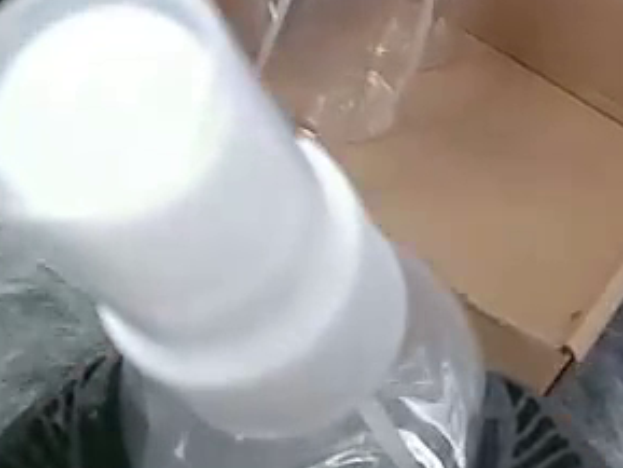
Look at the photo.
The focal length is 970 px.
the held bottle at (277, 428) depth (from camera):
10.7 cm.
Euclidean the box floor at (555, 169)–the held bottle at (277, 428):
27.3 cm.
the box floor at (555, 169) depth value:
36.0 cm.
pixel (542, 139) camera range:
36.9 cm.
